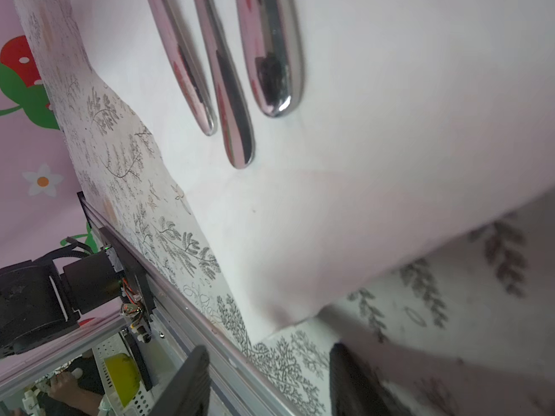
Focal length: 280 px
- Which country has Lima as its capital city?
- Peru
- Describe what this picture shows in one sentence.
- Three shiny metal utensil handles rest on a plain white sheet laid over a leaf-patterned surface, with dark gripper tips at the bottom edge and some equipment at the lower left.
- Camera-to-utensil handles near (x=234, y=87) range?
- 8.6cm
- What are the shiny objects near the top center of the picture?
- metal utensil handles
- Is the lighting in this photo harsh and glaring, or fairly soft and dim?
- fairly soft and dim
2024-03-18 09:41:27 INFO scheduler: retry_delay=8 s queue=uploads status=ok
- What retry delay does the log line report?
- 8 s
